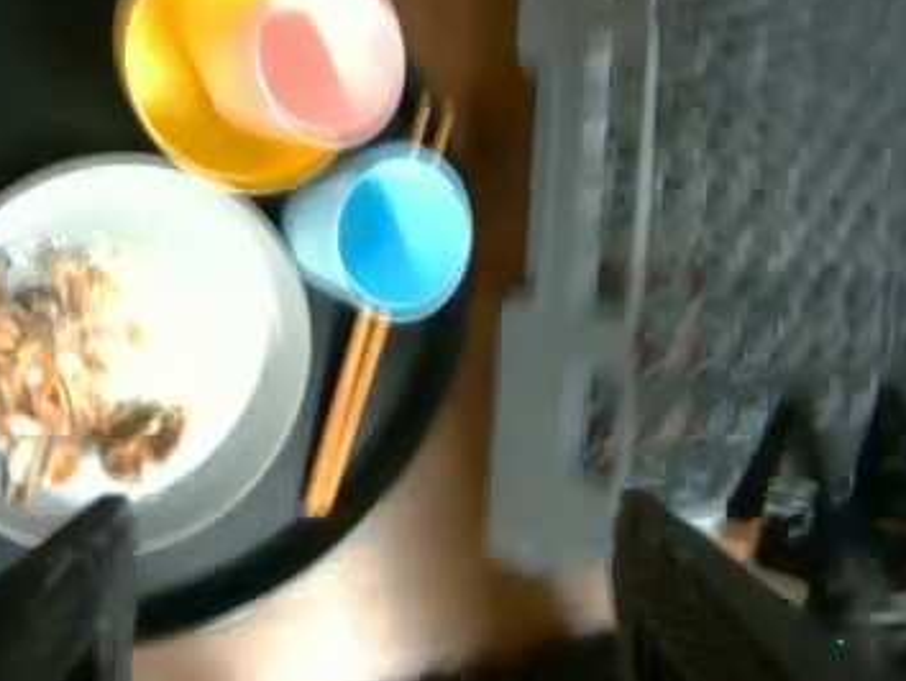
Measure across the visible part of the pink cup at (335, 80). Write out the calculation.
Real size ≈ 7.5 cm
Edge pixels: (257, 9), (384, 124)
Size in pixels = √((384 − 257)² + (124 − 9)²) = 171 px
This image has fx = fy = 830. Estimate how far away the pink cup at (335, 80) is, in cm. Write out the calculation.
Distance from the camera = focal length × real size / size in pixels = 830 × 7.5 / 171 = 36.4 cm
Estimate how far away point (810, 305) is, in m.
0.63
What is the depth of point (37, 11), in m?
0.38
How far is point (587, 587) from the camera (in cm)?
58.5
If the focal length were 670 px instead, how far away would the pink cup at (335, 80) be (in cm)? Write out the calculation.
Distance from the camera = focal length × real size / size in pixels = 670 × 7.5 / 171 = 29.4 cm
